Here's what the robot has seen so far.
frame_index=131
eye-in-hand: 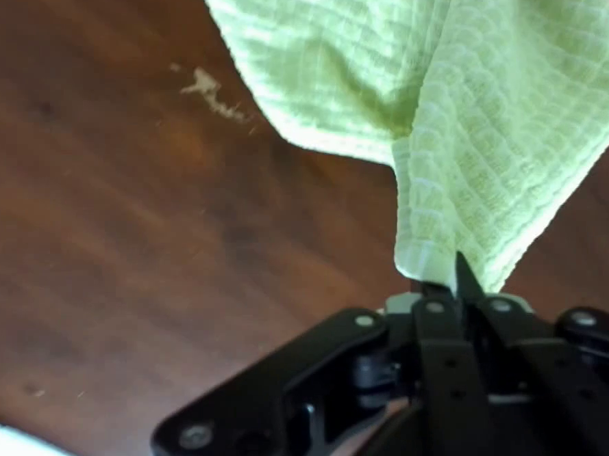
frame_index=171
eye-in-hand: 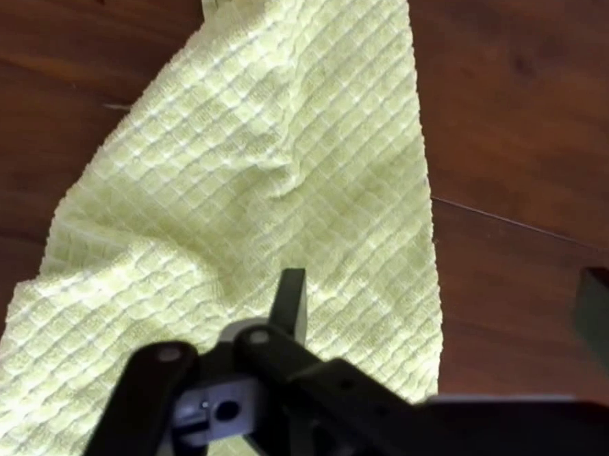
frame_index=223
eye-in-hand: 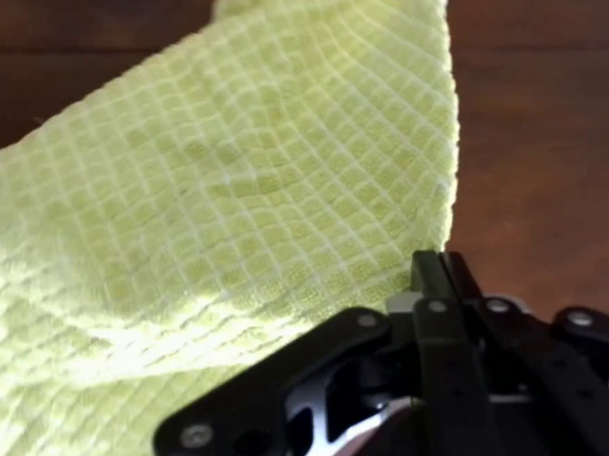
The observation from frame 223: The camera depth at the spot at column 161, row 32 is 26.5 centimetres.
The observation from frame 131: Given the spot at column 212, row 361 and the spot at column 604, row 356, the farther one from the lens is the spot at column 212, row 361.
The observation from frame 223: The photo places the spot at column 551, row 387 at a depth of 8.7 centimetres.
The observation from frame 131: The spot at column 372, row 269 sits 35.6 centimetres from the camera.
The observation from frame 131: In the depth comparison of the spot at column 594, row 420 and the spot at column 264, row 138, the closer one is the spot at column 594, row 420.
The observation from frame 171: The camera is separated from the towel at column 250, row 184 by 26.1 centimetres.
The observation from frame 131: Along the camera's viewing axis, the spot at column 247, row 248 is 33.0 centimetres out.
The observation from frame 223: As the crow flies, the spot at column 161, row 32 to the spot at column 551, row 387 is 25.0 centimetres.
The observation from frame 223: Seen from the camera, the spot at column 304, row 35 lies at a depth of 22.1 centimetres.
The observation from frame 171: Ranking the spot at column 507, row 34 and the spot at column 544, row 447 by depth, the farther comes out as the spot at column 507, row 34.
